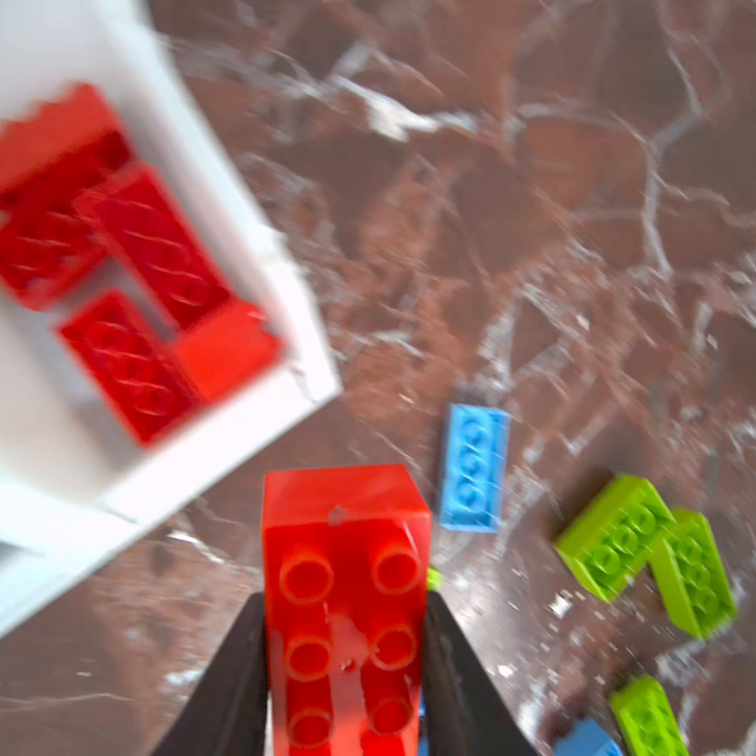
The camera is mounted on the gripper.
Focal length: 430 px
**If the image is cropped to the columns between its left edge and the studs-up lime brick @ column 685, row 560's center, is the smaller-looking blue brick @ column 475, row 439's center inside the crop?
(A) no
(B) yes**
B

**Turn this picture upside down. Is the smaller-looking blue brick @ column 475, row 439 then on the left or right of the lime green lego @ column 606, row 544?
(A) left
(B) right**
B

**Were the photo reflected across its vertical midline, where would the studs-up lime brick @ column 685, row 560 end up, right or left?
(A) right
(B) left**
B

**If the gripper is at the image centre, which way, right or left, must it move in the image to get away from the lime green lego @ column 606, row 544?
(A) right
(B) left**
B

